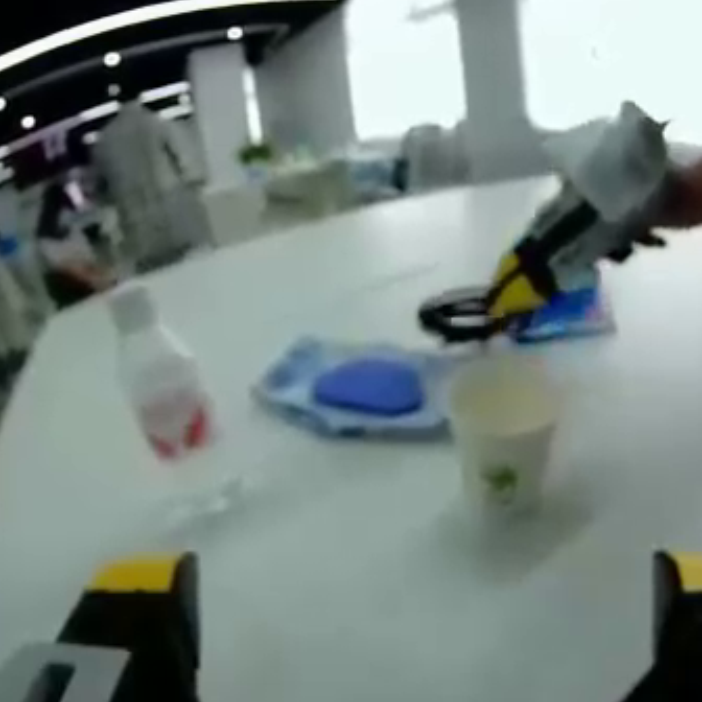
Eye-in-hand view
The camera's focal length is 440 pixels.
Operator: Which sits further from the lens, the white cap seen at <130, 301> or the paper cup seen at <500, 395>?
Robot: The paper cup is deeper.
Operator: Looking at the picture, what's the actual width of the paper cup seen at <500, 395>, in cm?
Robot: Close to 6 cm.
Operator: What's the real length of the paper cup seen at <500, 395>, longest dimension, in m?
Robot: It's about 0.10 m long.
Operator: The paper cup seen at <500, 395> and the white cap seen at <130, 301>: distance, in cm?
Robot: approx 24 cm
